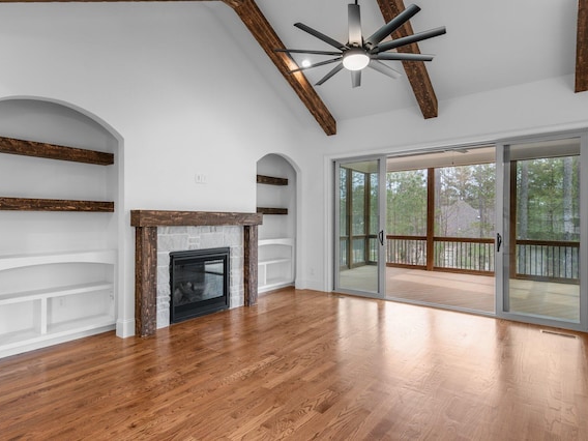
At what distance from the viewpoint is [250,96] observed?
215 inches

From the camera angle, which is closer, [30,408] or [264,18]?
[30,408]

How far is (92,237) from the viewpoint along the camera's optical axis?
4132mm

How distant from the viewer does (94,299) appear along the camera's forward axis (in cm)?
416

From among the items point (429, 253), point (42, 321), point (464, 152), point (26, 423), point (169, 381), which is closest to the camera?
point (26, 423)

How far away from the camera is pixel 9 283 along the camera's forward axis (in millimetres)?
3526

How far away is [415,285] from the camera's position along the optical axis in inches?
280

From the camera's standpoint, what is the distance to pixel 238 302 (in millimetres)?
5228

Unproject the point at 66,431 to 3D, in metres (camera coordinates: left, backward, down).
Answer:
(1.40, -2.18, 1.30)

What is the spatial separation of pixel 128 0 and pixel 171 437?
3657mm

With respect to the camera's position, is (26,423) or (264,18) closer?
(26,423)

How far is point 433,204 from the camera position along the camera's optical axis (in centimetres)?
945

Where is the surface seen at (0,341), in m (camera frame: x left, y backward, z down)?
(2.77, -3.32, 1.14)

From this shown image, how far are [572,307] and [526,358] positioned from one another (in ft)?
5.07

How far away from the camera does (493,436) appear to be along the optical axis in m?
2.17

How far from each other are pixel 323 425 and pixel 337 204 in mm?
4364

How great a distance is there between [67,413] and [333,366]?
6.66ft

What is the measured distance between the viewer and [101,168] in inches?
167

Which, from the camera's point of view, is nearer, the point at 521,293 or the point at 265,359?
the point at 265,359

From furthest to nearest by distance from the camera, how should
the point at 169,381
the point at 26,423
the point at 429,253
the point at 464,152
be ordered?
the point at 429,253 > the point at 464,152 > the point at 169,381 > the point at 26,423

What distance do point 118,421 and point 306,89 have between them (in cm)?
483

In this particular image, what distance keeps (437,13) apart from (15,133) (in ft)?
15.2

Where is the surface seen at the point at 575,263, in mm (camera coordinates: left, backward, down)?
(-3391, -4315, 518)
